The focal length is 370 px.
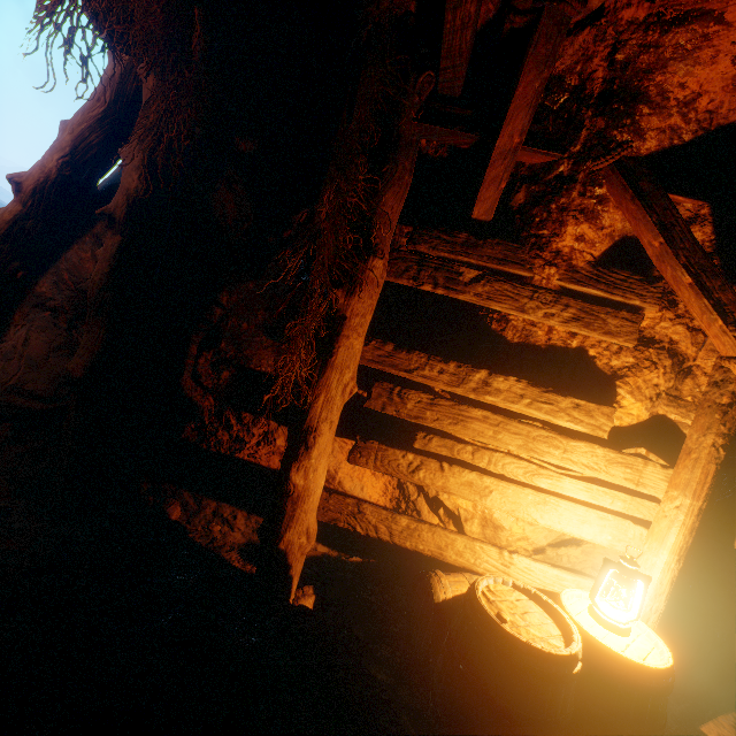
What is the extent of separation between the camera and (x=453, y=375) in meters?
2.87

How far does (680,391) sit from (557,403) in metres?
1.01

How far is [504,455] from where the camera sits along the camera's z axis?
2.87 m

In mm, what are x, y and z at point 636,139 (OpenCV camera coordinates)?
(1608, -1367, 2203)

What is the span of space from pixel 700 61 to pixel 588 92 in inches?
20.3

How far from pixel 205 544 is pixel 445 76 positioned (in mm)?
4205

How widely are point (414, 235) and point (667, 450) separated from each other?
2.66m

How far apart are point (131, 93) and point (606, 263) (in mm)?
4117

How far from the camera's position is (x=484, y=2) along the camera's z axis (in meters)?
2.12

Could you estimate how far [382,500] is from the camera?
145 inches

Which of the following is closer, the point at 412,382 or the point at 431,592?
the point at 431,592

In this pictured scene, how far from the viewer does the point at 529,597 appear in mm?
2342

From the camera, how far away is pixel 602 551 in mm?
3398

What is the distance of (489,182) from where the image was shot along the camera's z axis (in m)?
2.59

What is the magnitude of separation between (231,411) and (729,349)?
12.5ft

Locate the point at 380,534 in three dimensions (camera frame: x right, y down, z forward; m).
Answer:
(0.10, 1.35, 3.00)

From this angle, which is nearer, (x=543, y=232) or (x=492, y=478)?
(x=543, y=232)

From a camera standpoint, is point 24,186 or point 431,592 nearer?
point 431,592

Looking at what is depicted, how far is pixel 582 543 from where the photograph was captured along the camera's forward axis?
342cm

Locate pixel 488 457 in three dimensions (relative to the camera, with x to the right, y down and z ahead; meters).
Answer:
(0.94, 0.70, 2.89)

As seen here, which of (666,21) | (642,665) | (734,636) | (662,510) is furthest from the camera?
(734,636)

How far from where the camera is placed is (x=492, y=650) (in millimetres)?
1923

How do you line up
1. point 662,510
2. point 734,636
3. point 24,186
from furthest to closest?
1. point 734,636
2. point 24,186
3. point 662,510
